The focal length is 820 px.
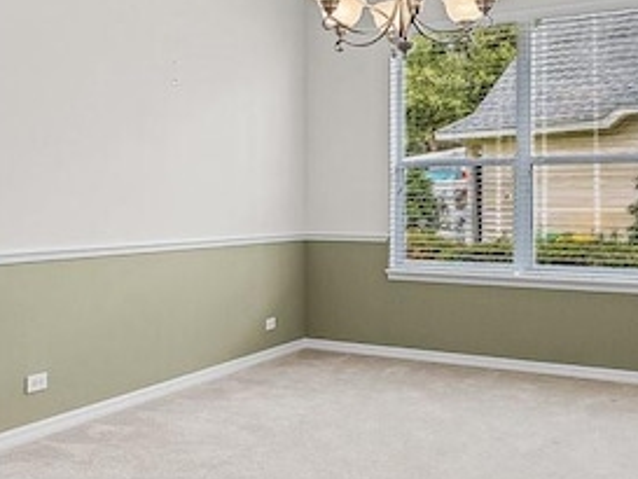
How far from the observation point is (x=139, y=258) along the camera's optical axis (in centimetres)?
466

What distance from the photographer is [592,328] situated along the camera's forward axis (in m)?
5.42

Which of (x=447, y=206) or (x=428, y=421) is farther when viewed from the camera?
(x=447, y=206)

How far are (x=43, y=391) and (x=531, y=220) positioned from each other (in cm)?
335

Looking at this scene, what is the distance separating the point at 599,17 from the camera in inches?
211

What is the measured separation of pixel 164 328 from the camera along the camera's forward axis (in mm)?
4912

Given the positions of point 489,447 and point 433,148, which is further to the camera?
point 433,148

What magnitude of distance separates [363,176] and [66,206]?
8.62ft

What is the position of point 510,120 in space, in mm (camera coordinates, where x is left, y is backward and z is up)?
(-1303, -5653, 821)

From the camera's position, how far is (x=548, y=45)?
551cm

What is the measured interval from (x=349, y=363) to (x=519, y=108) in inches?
83.3

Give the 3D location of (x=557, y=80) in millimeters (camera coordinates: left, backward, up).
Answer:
(-1578, -5500, 1063)

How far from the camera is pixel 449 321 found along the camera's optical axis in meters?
5.87

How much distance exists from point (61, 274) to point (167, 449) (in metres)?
1.04

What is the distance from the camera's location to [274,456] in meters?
3.74

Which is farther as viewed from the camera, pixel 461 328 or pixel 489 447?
pixel 461 328

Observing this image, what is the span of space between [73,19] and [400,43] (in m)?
1.78

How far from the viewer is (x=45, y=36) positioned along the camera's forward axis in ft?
12.9

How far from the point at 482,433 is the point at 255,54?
3.04 meters

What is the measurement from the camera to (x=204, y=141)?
522cm

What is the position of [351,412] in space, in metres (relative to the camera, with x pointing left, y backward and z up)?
(-0.17, -4.52, -0.93)
